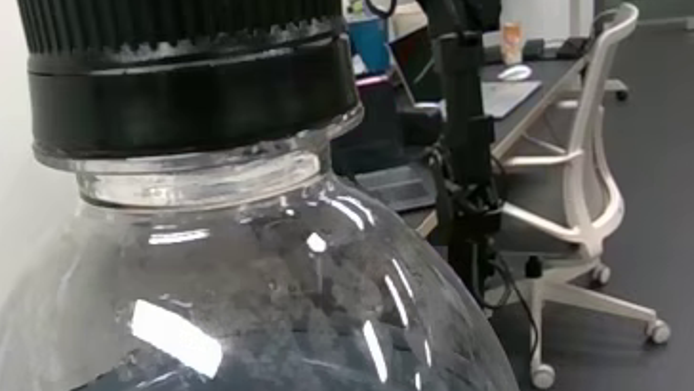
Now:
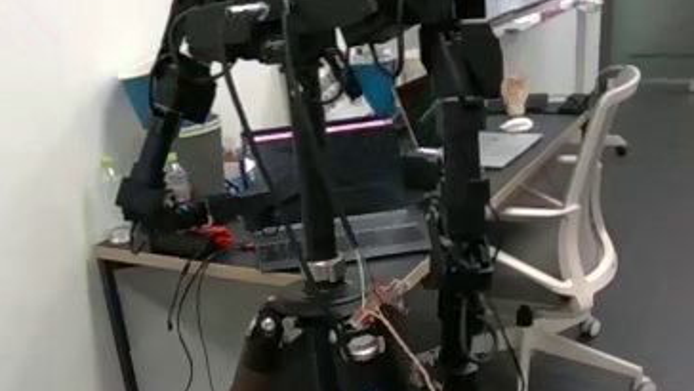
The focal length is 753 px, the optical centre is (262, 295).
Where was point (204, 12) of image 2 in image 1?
moved
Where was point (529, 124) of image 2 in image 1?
[527, 72]
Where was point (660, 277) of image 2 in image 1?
[668, 220]
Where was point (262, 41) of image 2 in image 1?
moved
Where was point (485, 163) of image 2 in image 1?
[484, 114]
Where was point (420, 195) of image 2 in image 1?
[421, 150]
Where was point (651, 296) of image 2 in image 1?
[659, 239]
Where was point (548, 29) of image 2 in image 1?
out of view
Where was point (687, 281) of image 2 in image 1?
out of view
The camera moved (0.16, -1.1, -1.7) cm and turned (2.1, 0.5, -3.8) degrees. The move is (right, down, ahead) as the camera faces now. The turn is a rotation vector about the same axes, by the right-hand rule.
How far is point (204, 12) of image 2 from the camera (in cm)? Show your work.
Same point in image 1: it moved, so can't triangulate
Estimated depth ≈ 68.8 cm
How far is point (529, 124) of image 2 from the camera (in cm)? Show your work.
Same point in image 1: (527, 72)
Lens distortion: small
Corrected for the turn = (527, 72) rotated by (-2.1, -0.5, 3.8) degrees = (530, 120)
Shift in y = 120 − 124 = -4 px, too small to triangulate
Estimated depth ≈ 233.0 cm
